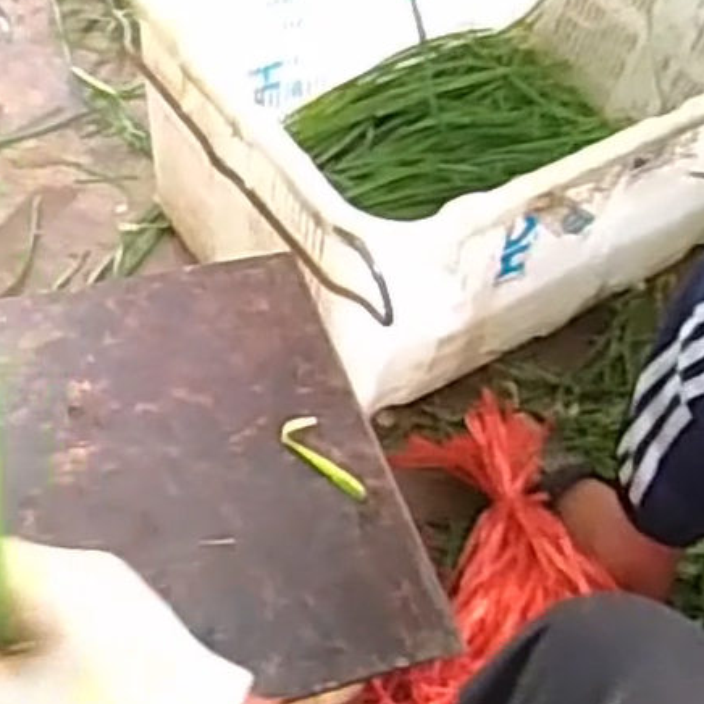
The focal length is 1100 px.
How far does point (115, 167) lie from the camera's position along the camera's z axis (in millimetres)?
1358

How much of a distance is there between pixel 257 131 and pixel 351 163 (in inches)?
15.75

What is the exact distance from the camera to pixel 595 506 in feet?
3.559

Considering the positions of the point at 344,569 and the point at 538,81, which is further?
the point at 538,81

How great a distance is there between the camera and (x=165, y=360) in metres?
0.886

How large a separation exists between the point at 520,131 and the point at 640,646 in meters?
0.873

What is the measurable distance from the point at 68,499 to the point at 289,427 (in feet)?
0.579

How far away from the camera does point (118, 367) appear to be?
0.876m

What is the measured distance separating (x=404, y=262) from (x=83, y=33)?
2.684 feet

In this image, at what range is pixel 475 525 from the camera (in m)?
1.083

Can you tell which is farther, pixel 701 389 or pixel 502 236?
pixel 502 236

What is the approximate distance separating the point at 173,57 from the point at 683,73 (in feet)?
2.124

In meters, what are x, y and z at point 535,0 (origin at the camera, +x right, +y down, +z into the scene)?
(0.237, -0.458, 1.442)

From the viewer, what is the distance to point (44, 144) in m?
1.371

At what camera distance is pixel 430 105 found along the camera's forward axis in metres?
1.339

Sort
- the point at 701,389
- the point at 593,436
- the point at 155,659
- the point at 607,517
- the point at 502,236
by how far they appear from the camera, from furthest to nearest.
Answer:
the point at 593,436 → the point at 607,517 → the point at 502,236 → the point at 701,389 → the point at 155,659

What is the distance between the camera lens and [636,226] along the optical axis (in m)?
1.141

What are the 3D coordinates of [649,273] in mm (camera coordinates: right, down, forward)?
(328, -89, 1260)

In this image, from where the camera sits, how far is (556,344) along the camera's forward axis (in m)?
1.265

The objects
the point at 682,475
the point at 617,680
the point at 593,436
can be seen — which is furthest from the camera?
the point at 593,436

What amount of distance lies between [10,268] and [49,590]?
90.7 centimetres

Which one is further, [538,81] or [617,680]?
[538,81]

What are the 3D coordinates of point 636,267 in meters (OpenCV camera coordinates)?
(0.311, -0.095, 1.247)
